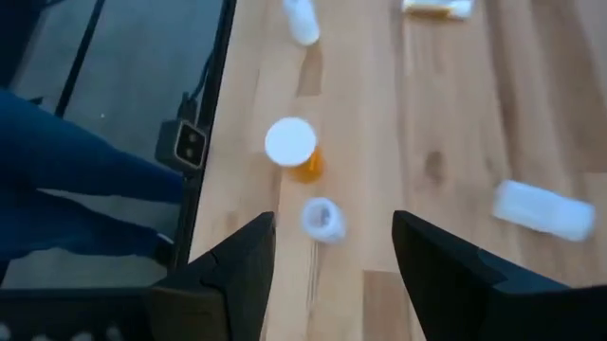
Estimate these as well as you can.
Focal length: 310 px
If the picture were reflected across its vertical centre line, is the white bottle at x=527, y=205 then to the left or right of the white cap at x=289, y=136?

Left

If objects are stored in an array ordered by image column, with index 0 at the left, which gets the last index: the white cap at x=289, y=136 or the white bottle at x=527, y=205?

The white bottle

A caption banner slides in from one edge of the photo. From which edge, top or bottom, must it come to cover the white bottle at x=527, y=205 before the white cap at x=289, y=136?

Bottom

Zoomed in at the bottom of this image and scrolling up, which of the white bottle at x=527, y=205 or the white cap at x=289, y=136 comes into view first?

The white bottle

